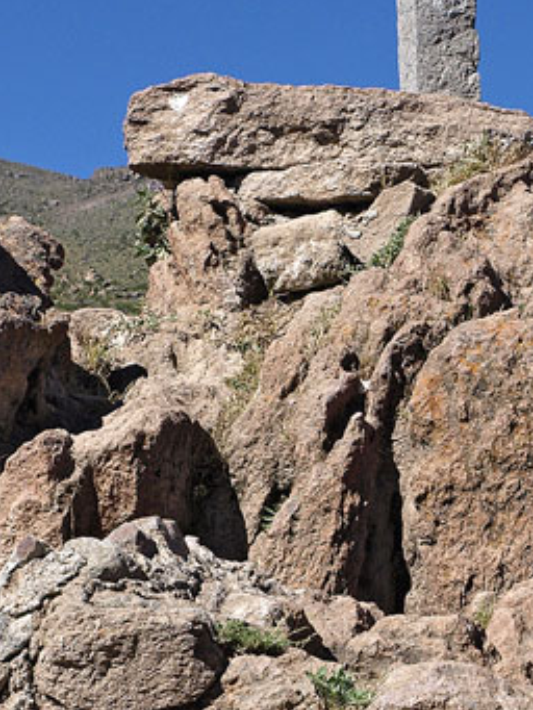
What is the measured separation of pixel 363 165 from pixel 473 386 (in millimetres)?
2577

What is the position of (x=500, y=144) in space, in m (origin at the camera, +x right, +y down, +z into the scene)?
(1.43, -1.28, 9.13)

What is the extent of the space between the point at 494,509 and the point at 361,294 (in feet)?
4.54

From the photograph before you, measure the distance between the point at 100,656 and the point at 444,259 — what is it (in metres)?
2.99

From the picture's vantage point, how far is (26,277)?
289 inches

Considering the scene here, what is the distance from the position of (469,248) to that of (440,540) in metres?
1.57

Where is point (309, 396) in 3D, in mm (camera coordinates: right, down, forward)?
(204, 195, 7258)

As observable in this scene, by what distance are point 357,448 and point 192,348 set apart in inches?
71.8

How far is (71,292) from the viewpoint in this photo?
19.3m

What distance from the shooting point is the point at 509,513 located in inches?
271

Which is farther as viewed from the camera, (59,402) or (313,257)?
(313,257)

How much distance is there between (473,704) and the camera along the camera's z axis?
528 centimetres

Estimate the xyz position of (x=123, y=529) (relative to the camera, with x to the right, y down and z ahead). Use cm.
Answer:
(-56, 69, 615)

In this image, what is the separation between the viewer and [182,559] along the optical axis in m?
6.30

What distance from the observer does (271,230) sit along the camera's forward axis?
916 cm

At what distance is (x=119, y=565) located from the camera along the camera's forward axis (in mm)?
5811

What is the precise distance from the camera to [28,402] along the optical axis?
6.93 meters

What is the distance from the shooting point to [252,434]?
24.0ft

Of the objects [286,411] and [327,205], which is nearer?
[286,411]

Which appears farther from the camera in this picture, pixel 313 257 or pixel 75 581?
pixel 313 257

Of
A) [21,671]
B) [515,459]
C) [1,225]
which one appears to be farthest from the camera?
[1,225]

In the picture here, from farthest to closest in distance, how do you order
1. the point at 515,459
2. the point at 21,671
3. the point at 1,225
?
the point at 1,225 > the point at 515,459 > the point at 21,671

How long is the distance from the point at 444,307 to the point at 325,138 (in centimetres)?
231
